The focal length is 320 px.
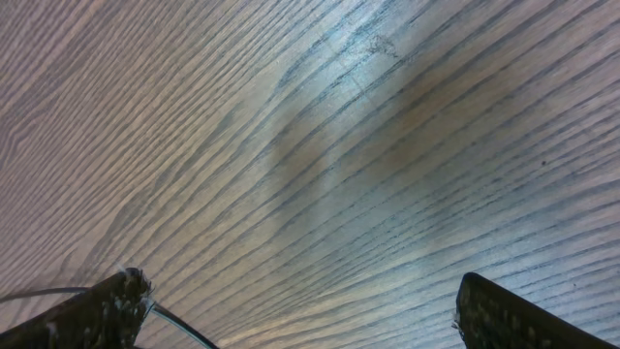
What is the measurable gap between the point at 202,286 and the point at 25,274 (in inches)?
7.00

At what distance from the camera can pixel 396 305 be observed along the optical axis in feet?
0.596

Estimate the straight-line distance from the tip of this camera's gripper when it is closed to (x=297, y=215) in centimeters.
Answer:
8.7

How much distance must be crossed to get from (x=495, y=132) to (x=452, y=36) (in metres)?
0.047

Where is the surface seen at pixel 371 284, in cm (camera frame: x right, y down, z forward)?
(3.7, 6.4, 18.2)

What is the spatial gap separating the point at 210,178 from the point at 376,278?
4.46 inches

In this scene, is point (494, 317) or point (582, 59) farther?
point (582, 59)

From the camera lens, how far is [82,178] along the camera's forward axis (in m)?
0.216

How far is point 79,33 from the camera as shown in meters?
0.182

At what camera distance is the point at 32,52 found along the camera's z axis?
194mm

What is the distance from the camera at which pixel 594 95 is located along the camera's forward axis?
127 mm

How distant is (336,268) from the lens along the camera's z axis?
0.185m

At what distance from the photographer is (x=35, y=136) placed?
216 mm

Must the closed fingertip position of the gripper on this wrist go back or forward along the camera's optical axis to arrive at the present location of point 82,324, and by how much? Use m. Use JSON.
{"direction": "back", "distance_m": 0.027}

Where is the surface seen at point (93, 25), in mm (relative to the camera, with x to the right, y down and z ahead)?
(-122, -84, 178)

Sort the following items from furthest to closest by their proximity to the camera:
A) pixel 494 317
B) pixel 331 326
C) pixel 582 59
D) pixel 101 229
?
1. pixel 101 229
2. pixel 331 326
3. pixel 582 59
4. pixel 494 317

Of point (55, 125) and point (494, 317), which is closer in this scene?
point (494, 317)

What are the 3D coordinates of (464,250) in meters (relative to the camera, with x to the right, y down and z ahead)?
(0.081, 0.040, 0.161)

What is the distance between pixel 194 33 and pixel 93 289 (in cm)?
13.5

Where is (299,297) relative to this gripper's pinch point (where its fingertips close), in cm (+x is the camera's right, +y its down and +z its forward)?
(-0.4, 4.3, 10.3)

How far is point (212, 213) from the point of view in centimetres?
19.6

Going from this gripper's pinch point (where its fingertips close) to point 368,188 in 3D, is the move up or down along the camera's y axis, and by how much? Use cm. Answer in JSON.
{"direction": "up", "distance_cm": 2.7}

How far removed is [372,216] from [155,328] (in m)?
0.198

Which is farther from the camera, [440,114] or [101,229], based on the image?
[101,229]

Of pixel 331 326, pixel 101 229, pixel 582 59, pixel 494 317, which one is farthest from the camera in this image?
pixel 101 229

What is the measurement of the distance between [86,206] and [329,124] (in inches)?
7.40

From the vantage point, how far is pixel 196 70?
0.557 ft
